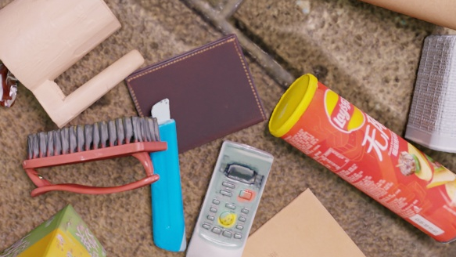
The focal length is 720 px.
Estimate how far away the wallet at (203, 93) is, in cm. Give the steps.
Edges: (138, 114), (249, 71)
Actual size parallel to the image plane ≈ 12.1 cm
Size in pixels = √((249 − 138)² + (114 − 71)²) = 119 px
Depth = focal length × actual size / size in pixels = 720 × 12.1 / 119 = 73.2 cm
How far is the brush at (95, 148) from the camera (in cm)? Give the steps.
Edges: (23, 168), (167, 145)
Actual size parallel to the image plane ≈ 14.1 cm
Size in pixels = √((167 − 23)² + (168 − 145)²) = 146 px
Depth = focal length × actual size / size in pixels = 720 × 14.1 / 146 = 69.5 cm
